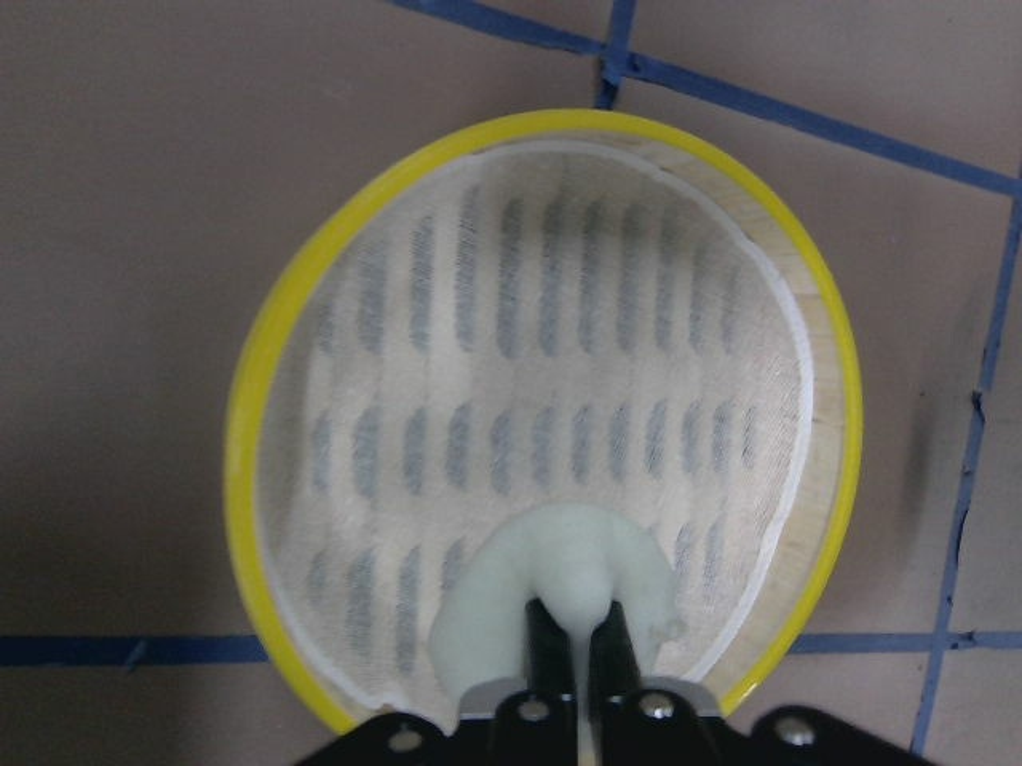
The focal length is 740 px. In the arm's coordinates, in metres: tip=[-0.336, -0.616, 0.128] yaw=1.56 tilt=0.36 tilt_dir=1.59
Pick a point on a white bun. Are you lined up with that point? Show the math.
White bun: pixel (494, 600)
Where the gripper would land: (474, 554)
Offset right in the picture ≈ -0.009 m (measured in the arm's xy plane; from this camera angle, the point appears right of the landing spot)
Offset up in the picture ≈ 0.004 m
Picture right, in the arm's axes = (cos(yaw), sin(yaw)) = (cos(1.56), sin(1.56)) = (0.011, 1.000)
Picture up, in the arm's axes = (-sin(yaw), cos(yaw)) = (-1.000, 0.011)
Move = offset right * picture right + offset up * picture up = -0.009 * (0.011, 1.000) + 0.004 * (-1.000, 0.011) = (-0.004, -0.009) m
Goal = tip + move = (-0.336, -0.616) + (-0.004, -0.009) = (-0.340, -0.625) m
Distance to move = sqrt((-0.004)^2 + (-0.009)^2) = 0.010 m
Lined up (within 0.02 m)? 0.010 < 0.02, so yes
